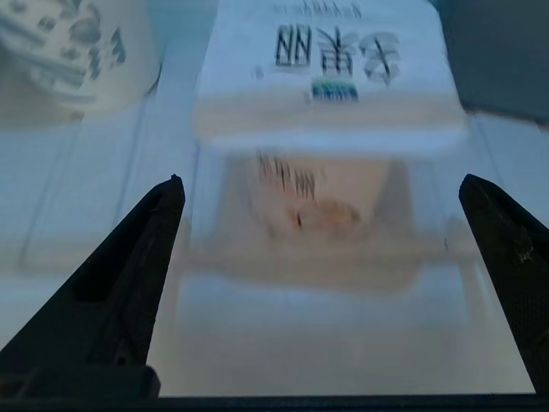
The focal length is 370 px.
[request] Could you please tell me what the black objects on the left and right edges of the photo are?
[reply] The gripper's fingers
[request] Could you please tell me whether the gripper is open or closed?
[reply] The gripper is open.
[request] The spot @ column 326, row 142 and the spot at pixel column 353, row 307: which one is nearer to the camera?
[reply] The spot @ column 326, row 142.
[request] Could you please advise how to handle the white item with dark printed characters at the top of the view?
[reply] Please grip it gently by its sides and lift it slowly, so that it isn't crushed or dropped.
